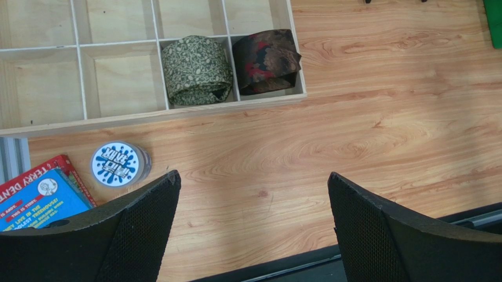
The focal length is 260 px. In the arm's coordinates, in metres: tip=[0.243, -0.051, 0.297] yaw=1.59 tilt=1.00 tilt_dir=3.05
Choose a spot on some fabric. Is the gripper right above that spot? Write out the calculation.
Fabric: pixel (267, 57)
Spot straight below the gripper: (222, 173)
Gap right in the image ~ 0.053 m
Gap up in the image ~ 0.167 m
Image right, in the arm's axes = (cos(yaw), sin(yaw)) = (cos(1.59), sin(1.59)) = (-0.019, 1.000)
Image up, in the arm's axes = (-sin(yaw), cos(yaw)) = (-1.000, -0.019)
Move = gap right * image right + gap up * image up = 0.053 * (-0.019, 1.000) + 0.167 * (-1.000, -0.019) = (-0.168, 0.050) m
Goal = tip + move = (0.243, -0.051) + (-0.168, 0.050) = (0.075, -0.001) m
Length of the move = sqrt((-0.168)**2 + 0.050**2) = 0.175 m
Lined up (within 0.02 m)? 0.175 >= 0.02, so no
